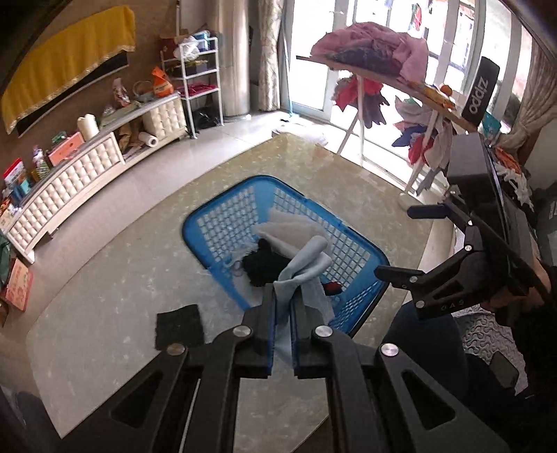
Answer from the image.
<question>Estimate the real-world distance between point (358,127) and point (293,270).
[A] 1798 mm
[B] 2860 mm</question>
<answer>A</answer>
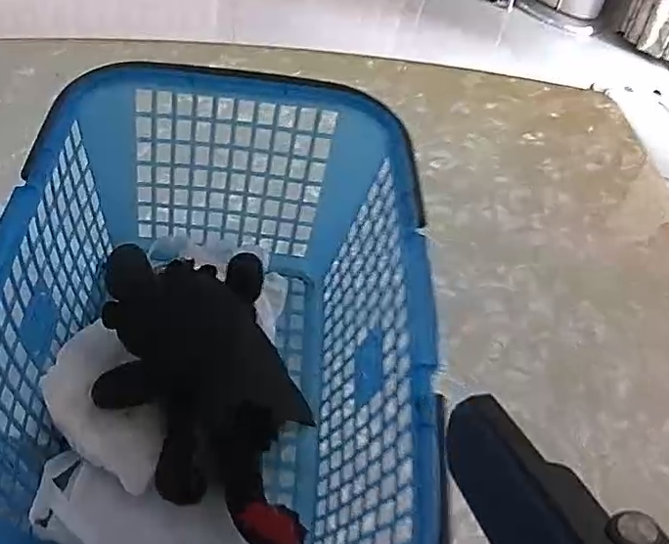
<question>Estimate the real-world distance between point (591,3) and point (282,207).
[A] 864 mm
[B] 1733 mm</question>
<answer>B</answer>
